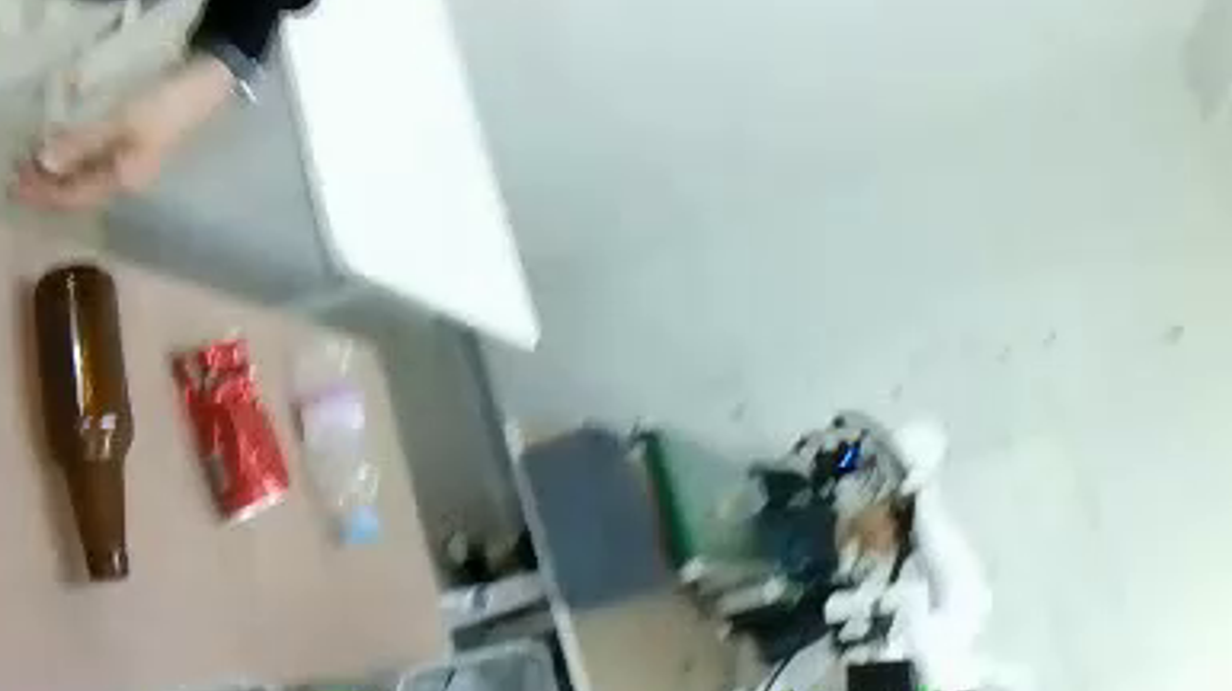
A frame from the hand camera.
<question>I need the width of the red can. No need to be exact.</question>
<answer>0.06 m</answer>
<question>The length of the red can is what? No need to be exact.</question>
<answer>0.12 m</answer>
